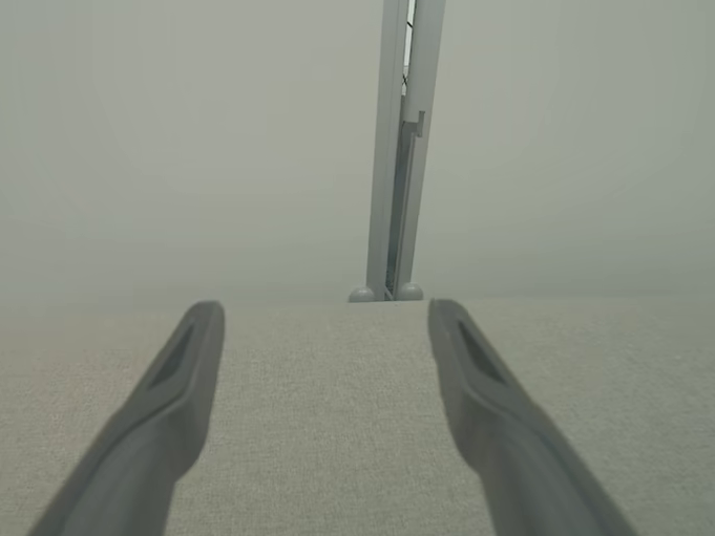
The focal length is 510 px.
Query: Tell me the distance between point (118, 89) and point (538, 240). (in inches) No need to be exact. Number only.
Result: 25
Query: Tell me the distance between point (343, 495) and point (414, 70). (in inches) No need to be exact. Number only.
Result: 23
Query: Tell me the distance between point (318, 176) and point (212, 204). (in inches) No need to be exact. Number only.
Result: 6
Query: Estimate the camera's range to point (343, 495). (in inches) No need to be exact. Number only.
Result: 11
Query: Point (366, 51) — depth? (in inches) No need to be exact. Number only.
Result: 26
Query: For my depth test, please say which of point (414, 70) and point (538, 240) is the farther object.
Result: point (538, 240)
